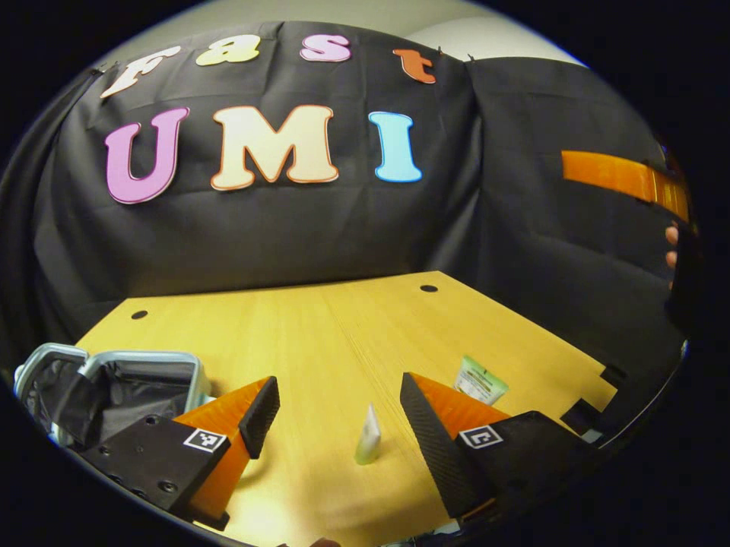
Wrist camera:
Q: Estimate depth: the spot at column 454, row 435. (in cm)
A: 7.2
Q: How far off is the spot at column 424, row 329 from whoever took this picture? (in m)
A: 0.498
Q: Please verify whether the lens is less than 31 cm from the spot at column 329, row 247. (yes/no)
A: no
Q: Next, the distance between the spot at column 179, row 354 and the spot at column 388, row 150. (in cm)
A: 77.4
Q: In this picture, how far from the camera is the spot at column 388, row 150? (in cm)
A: 66.4
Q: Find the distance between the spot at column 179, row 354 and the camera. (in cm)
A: 24.0
